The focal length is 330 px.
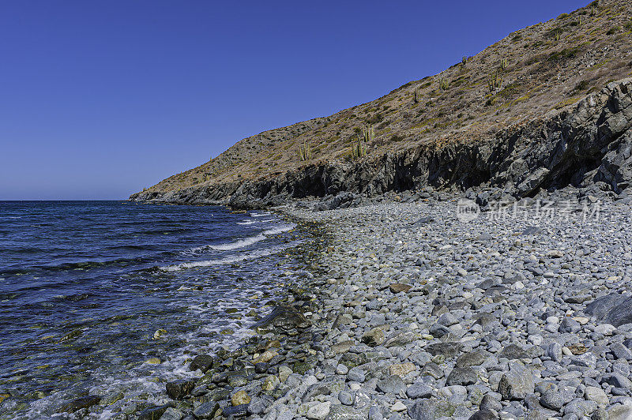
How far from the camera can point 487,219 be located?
18.0 m

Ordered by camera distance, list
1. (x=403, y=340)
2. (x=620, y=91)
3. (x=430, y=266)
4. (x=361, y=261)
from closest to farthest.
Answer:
1. (x=403, y=340)
2. (x=430, y=266)
3. (x=361, y=261)
4. (x=620, y=91)

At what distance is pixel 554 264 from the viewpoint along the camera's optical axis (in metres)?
8.78

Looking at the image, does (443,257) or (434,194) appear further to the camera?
(434,194)

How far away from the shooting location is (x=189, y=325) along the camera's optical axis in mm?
8992

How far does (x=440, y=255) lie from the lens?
1231 cm

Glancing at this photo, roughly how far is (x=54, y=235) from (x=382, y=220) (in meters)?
27.8

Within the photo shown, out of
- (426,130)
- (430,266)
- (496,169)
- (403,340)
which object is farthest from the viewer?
(426,130)

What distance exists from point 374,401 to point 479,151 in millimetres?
31799

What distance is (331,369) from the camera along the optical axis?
238 inches

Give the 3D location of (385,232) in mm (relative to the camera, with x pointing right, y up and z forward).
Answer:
(4058, -1307, 19219)

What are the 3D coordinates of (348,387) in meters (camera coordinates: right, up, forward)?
(0.53, -2.86, 5.33)

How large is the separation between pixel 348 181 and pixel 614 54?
120 ft

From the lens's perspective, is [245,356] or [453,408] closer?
[453,408]

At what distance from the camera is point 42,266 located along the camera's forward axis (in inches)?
648

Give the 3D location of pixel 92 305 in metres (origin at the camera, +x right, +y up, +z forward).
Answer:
(-7.29, -3.11, 10.81)

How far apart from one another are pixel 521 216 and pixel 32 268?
24498 mm

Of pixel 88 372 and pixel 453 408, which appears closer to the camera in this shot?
pixel 453 408

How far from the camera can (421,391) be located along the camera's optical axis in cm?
475

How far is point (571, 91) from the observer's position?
34938 mm

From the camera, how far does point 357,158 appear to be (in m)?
51.7

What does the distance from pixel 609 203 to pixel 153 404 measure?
20.3m

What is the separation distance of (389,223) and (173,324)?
16.1 metres
